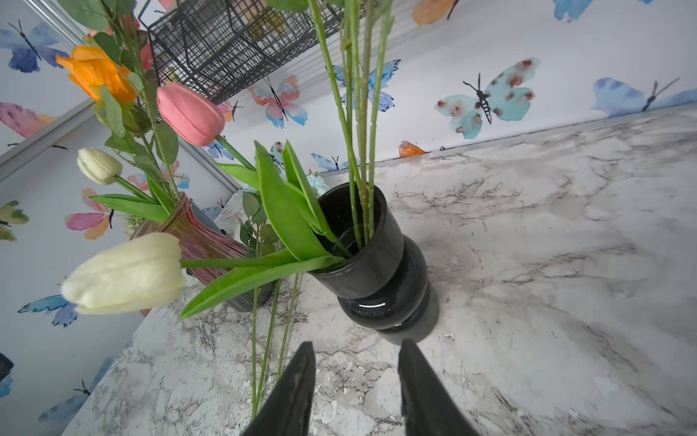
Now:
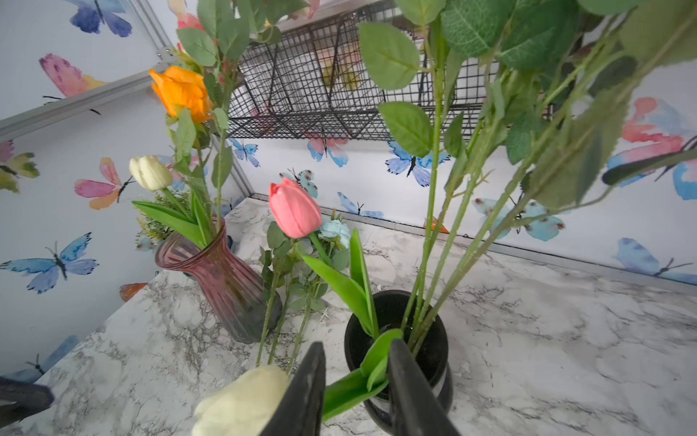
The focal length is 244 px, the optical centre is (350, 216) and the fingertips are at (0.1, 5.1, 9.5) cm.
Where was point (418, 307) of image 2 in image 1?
[360, 190]
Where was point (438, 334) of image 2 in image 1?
[381, 206]
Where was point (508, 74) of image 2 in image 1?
out of view
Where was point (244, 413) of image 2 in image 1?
[114, 261]
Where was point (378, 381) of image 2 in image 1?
[308, 252]
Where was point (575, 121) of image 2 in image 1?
out of view
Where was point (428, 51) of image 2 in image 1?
out of view
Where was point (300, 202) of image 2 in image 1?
[186, 99]
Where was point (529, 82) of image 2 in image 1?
out of view
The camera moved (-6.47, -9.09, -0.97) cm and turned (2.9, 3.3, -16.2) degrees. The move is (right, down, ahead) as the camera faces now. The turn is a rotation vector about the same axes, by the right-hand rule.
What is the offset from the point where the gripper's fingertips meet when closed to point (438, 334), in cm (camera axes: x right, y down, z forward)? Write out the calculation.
Same point in image 1: (381, 206)
Lens distortion: small, but non-square pixels can throw off triangulation
Depth: about 21.5 cm
Right of the camera: about 7.8 cm
Down from the camera: about 9.7 cm
Offset = (right, down, depth) - fingertips = (7.8, 9.7, 21.5) - (0.1, 5.1, 9.5) = (7.7, 4.6, 12.0) cm
Between the fingers? no
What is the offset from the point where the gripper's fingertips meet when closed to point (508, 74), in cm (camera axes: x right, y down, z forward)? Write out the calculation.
Same point in image 1: out of view, so can't triangulate
Depth: about 16.5 cm
Right of the camera: about 10.7 cm
Down from the camera: about -9.0 cm
Offset = (right, down, depth) - fingertips = (10.7, -9.0, 16.5) - (0.1, 5.1, 9.5) = (10.6, -14.1, 7.0) cm
Between the fingers? no
